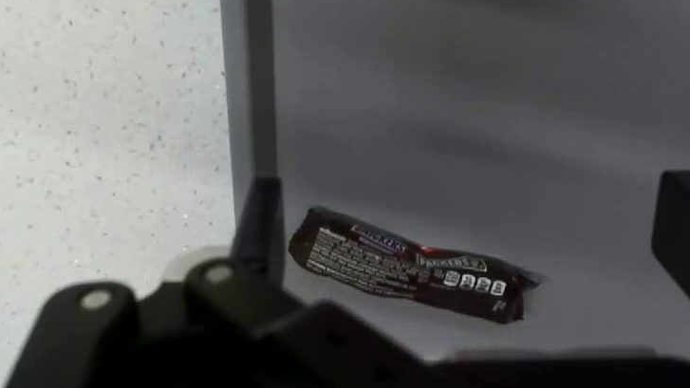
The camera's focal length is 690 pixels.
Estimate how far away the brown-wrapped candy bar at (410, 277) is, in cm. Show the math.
Physical size ~ 2.9 cm
Edges: (404, 298), (420, 244)
Apparent size = sqrt((420 - 404)**2 + (298 - 244)**2) = 56 px
Depth = focal length * physical size / apparent size = 690 * 2.9 / 56 = 35.7 cm
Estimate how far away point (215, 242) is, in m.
0.38
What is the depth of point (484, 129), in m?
0.34
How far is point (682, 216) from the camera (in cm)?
14.9
